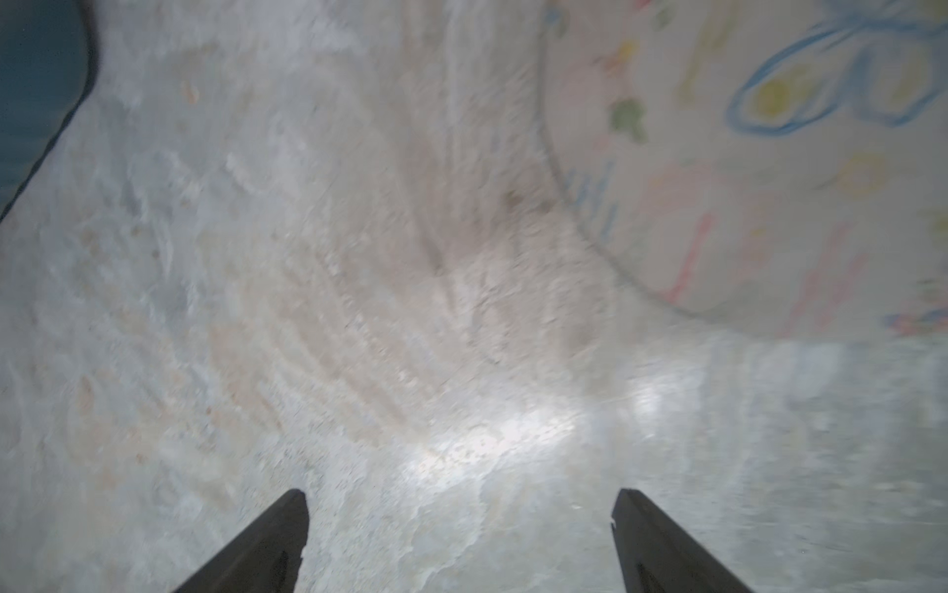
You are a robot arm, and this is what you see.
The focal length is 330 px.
* **end effector advance needed to reach the pale coaster seen at 744,179 (mm):** 58
* **L/R of the pale coaster seen at 744,179 w.r.t. gripper:** right
* **Up/down to aim the jaws at the pale coaster seen at 744,179 (camera frame):** up
